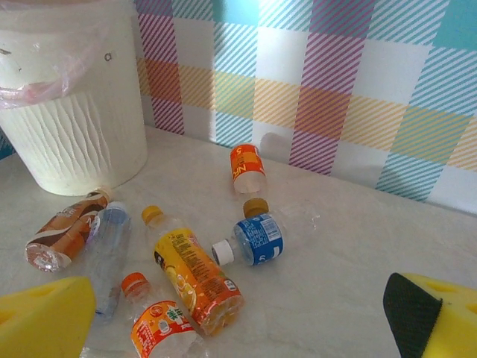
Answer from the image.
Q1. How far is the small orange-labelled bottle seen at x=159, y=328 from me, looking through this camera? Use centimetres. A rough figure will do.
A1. ~29 centimetres

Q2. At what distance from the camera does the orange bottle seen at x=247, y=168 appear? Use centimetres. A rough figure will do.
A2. ~50 centimetres

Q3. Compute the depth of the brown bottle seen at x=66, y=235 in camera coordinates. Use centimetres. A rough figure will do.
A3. ~39 centimetres

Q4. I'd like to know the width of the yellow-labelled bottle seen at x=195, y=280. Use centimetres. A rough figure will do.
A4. ~5 centimetres

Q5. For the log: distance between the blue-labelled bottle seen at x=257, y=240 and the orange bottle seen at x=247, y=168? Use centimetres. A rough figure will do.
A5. ~16 centimetres

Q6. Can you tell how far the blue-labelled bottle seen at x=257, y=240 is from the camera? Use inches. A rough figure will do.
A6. ~15 inches

